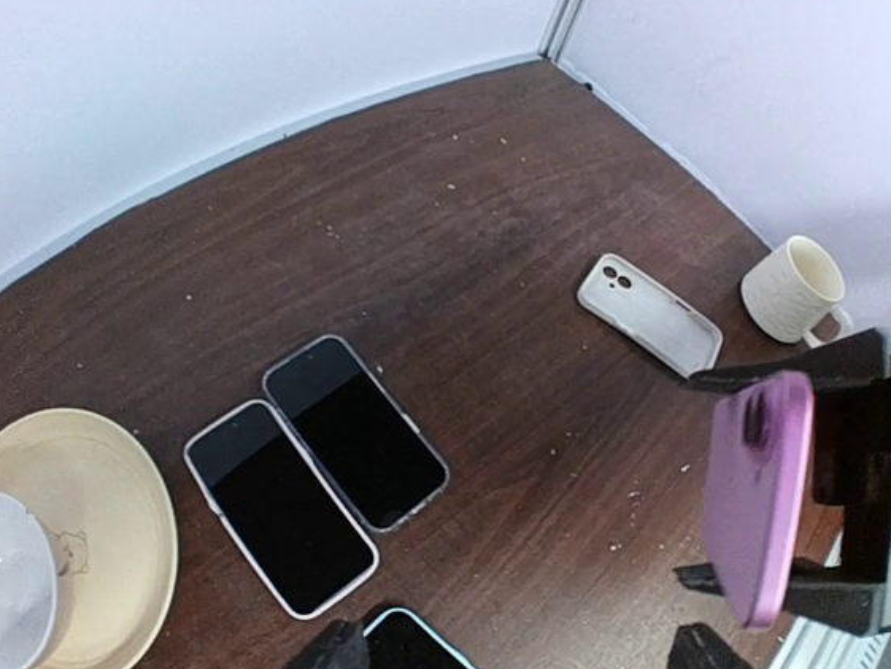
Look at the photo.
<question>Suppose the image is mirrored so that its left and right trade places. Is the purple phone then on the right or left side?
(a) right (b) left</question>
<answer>(b) left</answer>
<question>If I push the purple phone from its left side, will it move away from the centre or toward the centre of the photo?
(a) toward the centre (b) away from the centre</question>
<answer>(b) away from the centre</answer>
